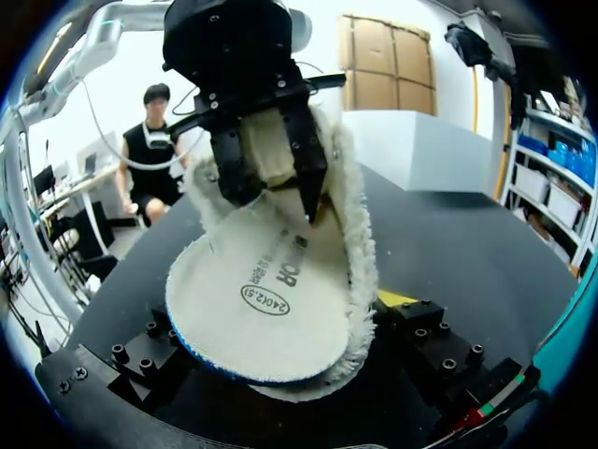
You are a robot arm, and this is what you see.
The spot at column 439, row 258 or the spot at column 325, row 57: which one is nearer the camera? The spot at column 439, row 258.
Measure how far the spot at column 333, row 83 and the spot at column 454, row 193 are from each other. Give it in inches. 14.0 in.
So how far is the spot at column 424, row 83 from the spot at column 359, row 61 (inches)? 22.6 in.
Depth reading at the spot at column 379, row 103 (inches)? 45.3 in.
Depth reading at the spot at column 333, row 83 (inches)? 4.5 in.
Work out how far the spot at column 359, row 61 is from the camera's viewpoint. Give it in inches. 39.9 in.
